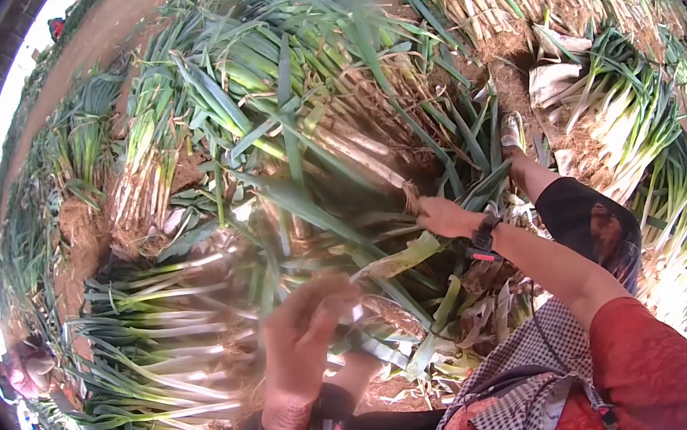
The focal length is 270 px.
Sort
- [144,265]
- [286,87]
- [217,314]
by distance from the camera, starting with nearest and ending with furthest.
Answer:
1. [286,87]
2. [217,314]
3. [144,265]

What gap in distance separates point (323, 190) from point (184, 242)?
1.848 ft

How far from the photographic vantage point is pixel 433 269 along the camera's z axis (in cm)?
53.5

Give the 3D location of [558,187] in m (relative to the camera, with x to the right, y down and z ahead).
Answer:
(0.422, -0.055, 0.405)

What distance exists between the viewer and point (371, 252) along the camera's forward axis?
21.33 inches

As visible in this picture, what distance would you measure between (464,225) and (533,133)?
55.7 centimetres

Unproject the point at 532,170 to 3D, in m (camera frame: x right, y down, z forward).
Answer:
(0.437, -0.104, 0.506)

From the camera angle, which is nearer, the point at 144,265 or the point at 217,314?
the point at 217,314

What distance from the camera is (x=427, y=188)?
0.615 metres

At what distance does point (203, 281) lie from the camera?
0.778m

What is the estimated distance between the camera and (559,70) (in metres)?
0.583

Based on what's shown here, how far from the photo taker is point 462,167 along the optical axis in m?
0.615

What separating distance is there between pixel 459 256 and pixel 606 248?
314 mm

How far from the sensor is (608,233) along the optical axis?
0.284m

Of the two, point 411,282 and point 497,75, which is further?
point 497,75

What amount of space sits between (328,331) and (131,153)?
1.153 m

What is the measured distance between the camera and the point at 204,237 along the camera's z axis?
0.820 meters

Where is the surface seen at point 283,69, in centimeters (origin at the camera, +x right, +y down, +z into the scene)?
(-16.4, -38.0, 62.4)

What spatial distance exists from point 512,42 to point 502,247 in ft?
2.509

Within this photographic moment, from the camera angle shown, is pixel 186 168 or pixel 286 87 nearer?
pixel 286 87

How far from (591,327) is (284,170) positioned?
0.687 metres

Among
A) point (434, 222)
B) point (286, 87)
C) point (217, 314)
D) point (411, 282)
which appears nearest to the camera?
point (434, 222)

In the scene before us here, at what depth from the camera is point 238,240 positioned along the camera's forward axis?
2.582 feet
